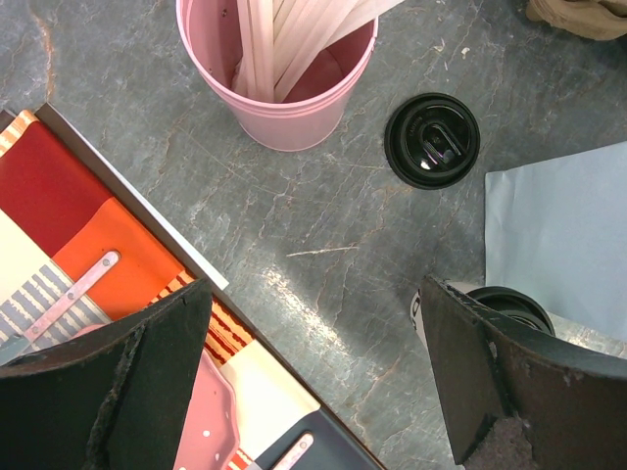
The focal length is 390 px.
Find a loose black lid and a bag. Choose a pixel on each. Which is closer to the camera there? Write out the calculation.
Loose black lid: pixel (432, 140), depth: about 34.7 cm
Bag: pixel (558, 225), depth: about 25.9 cm
Comparison: 25.9 < 34.7
Answer: bag
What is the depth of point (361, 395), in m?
0.382
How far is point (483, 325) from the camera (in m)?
0.094
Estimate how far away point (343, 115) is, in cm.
35.9
